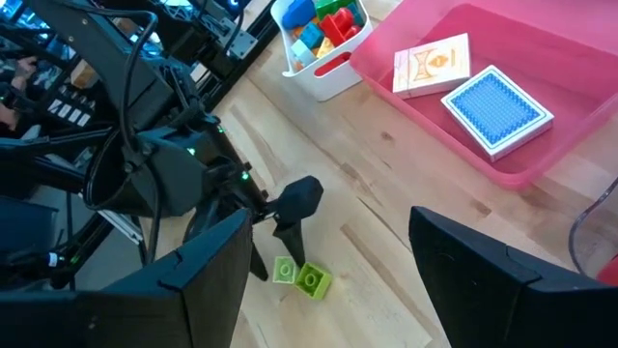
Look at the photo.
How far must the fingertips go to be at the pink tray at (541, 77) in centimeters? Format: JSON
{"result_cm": 35.3}
